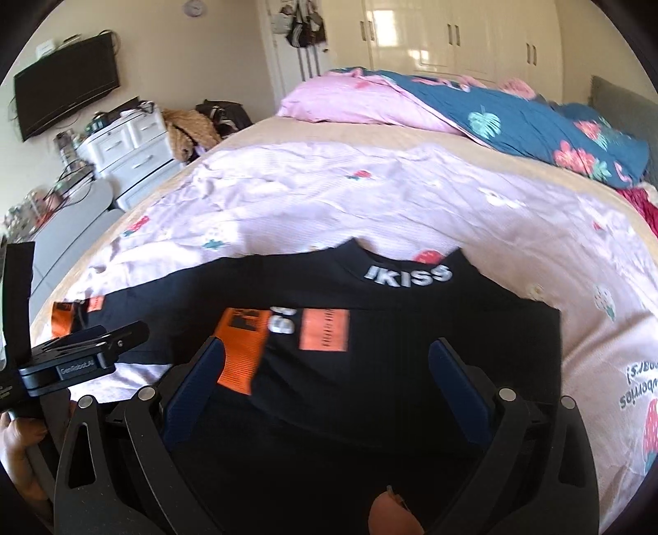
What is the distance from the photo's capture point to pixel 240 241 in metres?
0.353

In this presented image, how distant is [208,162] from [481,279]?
70.2 cm

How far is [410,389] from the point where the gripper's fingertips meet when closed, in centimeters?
10.3

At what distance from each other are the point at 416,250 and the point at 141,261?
44.0 cm

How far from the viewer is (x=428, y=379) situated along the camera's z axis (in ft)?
0.602

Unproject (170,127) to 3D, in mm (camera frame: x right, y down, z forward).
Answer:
(-1028, -934, 1219)

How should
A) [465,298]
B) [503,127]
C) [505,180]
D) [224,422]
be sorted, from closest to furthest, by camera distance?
1. [224,422]
2. [465,298]
3. [505,180]
4. [503,127]

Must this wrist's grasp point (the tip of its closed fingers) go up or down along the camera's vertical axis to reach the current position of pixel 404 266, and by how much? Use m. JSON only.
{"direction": "up", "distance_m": 0.042}

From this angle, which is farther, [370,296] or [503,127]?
[503,127]

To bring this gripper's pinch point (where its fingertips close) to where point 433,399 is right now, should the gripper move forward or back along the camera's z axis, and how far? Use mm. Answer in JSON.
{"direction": "forward", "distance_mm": 40}

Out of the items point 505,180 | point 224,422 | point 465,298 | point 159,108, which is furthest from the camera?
point 159,108

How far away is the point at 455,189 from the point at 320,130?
0.650 m

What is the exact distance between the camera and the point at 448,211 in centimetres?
36.3

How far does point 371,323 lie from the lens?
0.231 m

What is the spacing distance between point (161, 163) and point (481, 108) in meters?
1.693

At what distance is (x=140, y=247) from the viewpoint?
37.3 cm

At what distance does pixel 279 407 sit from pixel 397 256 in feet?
0.718

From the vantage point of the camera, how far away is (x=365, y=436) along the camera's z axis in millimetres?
158

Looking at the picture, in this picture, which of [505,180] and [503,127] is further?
[503,127]

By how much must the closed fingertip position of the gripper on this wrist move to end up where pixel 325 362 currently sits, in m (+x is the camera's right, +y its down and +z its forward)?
(-0.003, 0.044, 0.080)

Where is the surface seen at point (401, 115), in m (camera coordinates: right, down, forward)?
(0.286, -0.595, 0.811)

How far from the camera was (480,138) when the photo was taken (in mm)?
639

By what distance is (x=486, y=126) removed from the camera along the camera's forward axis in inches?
23.89

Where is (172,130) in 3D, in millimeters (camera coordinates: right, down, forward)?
(-1012, -915, 1230)

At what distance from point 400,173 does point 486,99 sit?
1.908 ft

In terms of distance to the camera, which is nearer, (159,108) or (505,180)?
(505,180)

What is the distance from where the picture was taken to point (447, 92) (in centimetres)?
67.8
